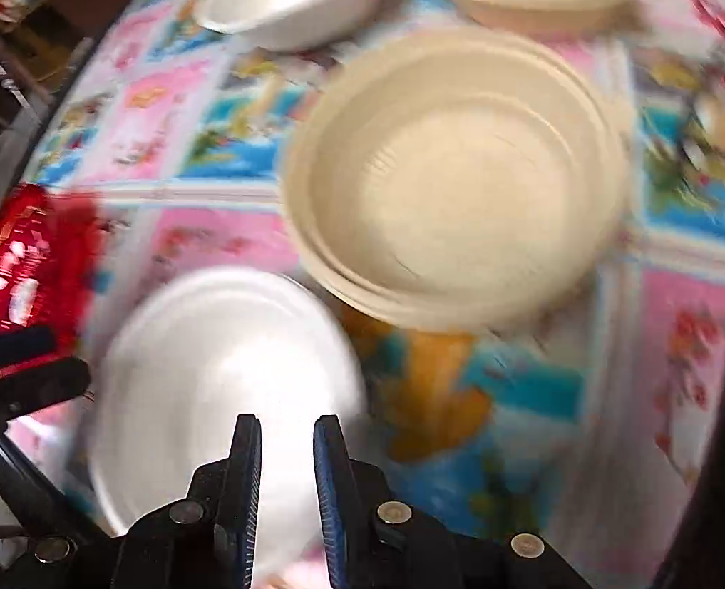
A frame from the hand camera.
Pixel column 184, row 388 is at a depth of 18.7 centimetres.
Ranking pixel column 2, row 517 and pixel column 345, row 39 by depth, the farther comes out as pixel column 2, row 517.
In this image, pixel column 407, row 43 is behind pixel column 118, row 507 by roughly 4.0 centimetres.
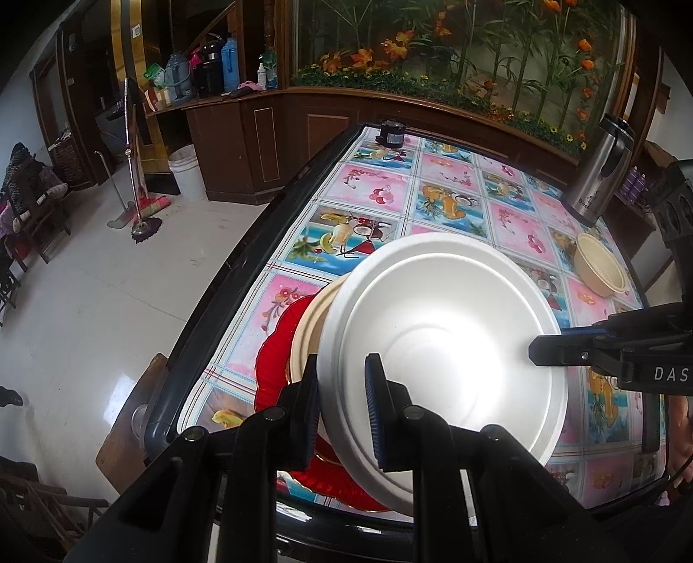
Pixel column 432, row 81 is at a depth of 97.3 centimetres.
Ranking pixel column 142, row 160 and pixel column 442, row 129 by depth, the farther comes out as pixel column 142, row 160.
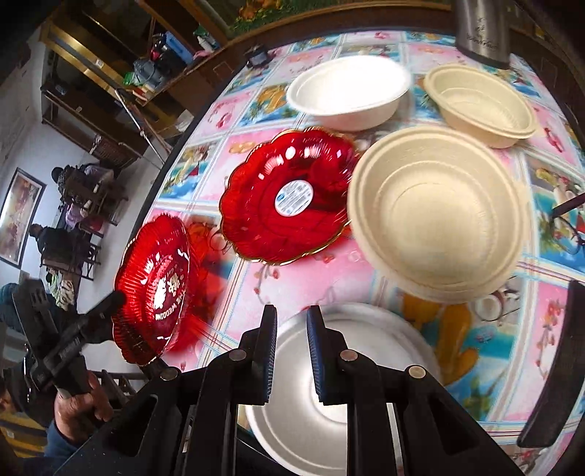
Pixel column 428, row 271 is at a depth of 15.8 centimetres.
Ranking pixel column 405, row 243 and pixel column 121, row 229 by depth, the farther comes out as pixel column 121, row 229.
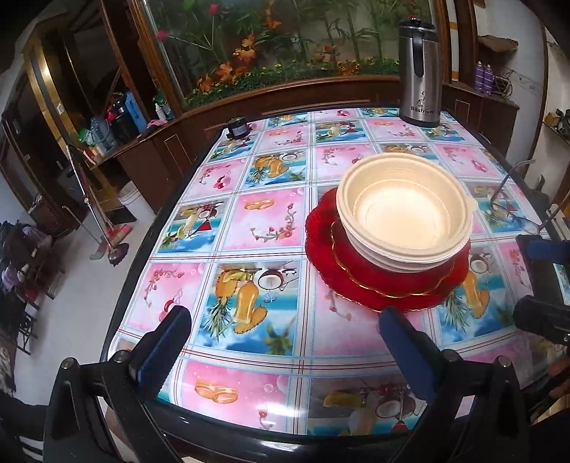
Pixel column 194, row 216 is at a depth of 41.7 centimetres.
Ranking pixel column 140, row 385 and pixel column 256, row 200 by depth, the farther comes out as pixel column 256, row 200.
